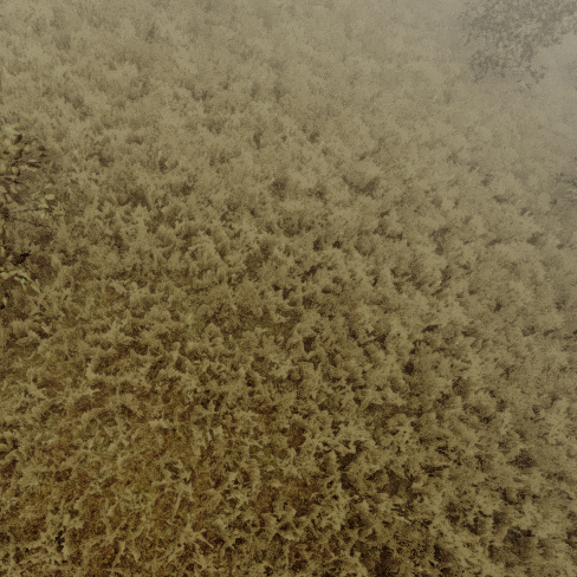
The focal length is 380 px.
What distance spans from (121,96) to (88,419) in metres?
6.43

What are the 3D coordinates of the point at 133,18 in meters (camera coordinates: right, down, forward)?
(-3.65, -6.24, 9.07)

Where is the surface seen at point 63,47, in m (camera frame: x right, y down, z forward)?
(-4.76, -5.02, 8.06)

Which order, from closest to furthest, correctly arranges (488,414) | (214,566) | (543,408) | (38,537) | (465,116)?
(38,537)
(214,566)
(488,414)
(543,408)
(465,116)

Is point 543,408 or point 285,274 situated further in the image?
point 543,408

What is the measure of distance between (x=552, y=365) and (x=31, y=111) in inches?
455

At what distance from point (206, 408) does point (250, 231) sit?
319cm

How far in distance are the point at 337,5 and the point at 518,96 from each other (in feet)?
22.6

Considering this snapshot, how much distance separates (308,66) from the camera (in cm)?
1024

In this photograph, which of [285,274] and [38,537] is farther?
[285,274]

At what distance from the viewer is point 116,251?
20.1 feet

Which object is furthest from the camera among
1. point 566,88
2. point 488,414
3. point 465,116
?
point 566,88

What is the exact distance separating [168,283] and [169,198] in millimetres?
1672

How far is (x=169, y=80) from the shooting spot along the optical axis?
8282mm

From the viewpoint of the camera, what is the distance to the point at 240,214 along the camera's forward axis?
282 inches

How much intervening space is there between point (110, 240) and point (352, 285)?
4557 mm

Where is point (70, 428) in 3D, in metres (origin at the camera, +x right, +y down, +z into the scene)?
(-3.02, 1.94, 4.91)

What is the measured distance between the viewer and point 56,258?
5682mm

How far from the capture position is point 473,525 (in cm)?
643

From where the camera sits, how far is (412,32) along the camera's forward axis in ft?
43.4

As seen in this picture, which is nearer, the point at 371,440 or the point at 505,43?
the point at 371,440

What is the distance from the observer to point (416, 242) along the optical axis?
9046mm

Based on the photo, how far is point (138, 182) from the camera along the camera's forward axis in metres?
6.56
